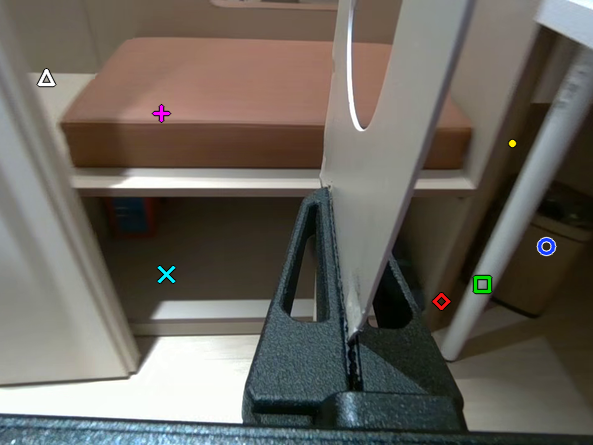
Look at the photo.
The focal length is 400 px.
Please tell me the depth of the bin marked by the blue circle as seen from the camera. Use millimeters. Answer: 894 millimetres
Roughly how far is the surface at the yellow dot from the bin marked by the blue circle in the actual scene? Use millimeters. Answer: 379 millimetres
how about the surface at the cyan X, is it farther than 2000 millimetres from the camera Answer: no
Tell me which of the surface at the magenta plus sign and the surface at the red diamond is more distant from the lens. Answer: the surface at the red diamond
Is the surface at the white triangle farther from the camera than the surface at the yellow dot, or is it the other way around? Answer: the surface at the white triangle
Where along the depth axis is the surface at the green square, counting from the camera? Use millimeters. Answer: 745 millimetres
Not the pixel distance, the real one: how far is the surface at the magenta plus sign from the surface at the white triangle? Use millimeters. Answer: 562 millimetres
